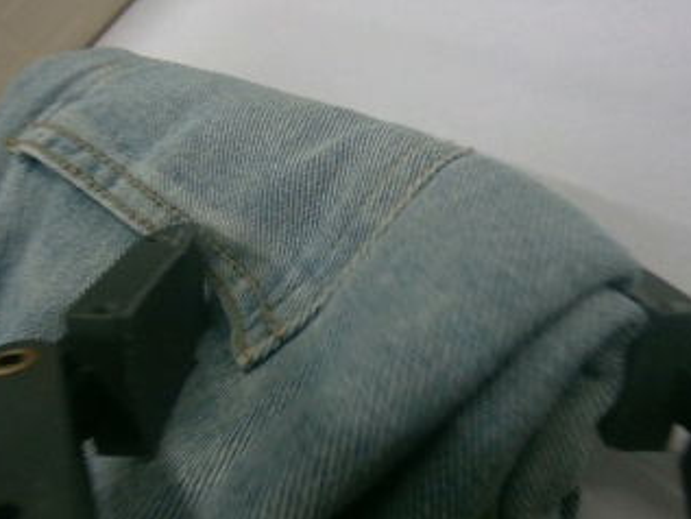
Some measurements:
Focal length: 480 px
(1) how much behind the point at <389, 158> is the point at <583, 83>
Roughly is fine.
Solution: 39 mm.
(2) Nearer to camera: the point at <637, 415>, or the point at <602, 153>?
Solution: The point at <637, 415>.
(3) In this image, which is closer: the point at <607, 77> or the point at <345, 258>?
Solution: The point at <345, 258>.
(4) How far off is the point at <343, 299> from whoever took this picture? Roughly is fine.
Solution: 84 mm.
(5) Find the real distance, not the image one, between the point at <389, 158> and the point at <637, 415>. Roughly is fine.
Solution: 60 mm.
